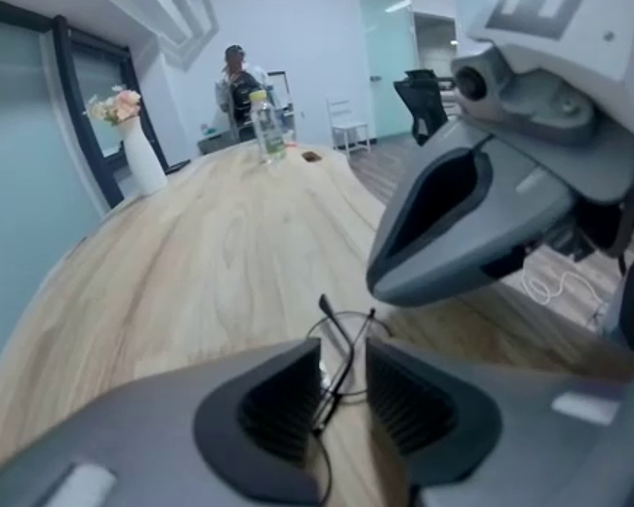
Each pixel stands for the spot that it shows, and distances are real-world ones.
Measured point to point, the spot at pixel x=247, y=146 and the spot at pixel x=322, y=99 are 246 centimetres apart.
From the viewpoint of this photo, the spot at pixel x=306, y=370 is 10 centimetres away.
The scene depth at the spot at pixel x=247, y=146 is 93 centimetres.
The spot at pixel x=516, y=204 has a depth from the camera of 6 centimetres.
The depth of the spot at pixel x=322, y=99 is 269 centimetres.
By my estimate, the spot at pixel x=217, y=131 is 247 centimetres from the camera.
